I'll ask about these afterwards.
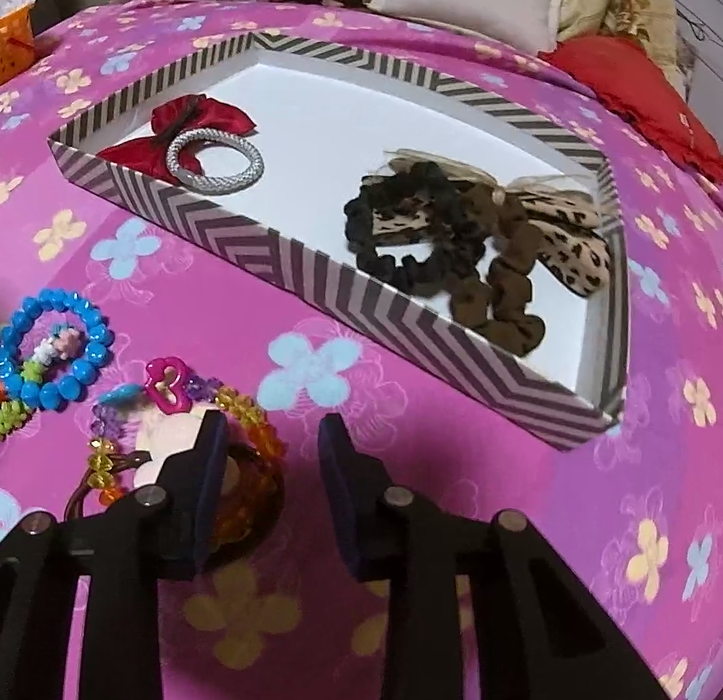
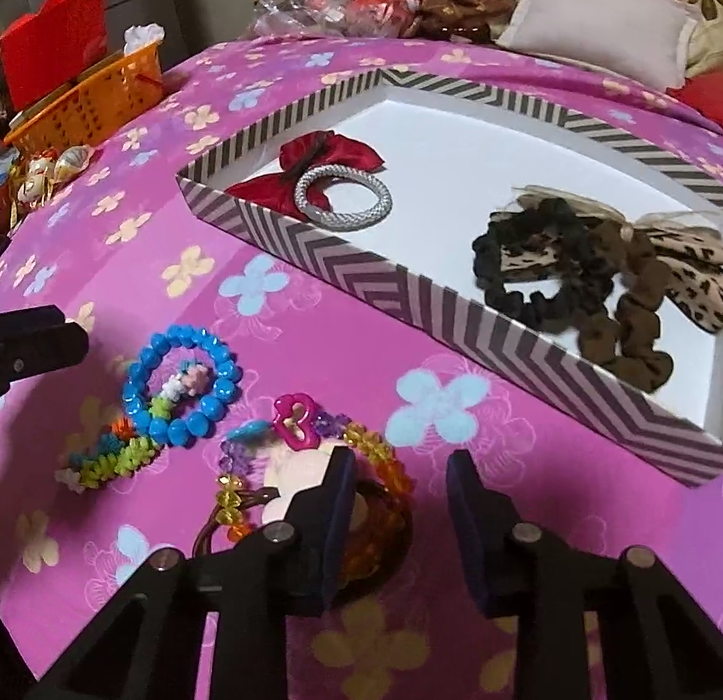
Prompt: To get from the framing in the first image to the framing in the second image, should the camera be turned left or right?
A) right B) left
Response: B

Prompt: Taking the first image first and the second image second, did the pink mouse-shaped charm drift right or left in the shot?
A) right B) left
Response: A

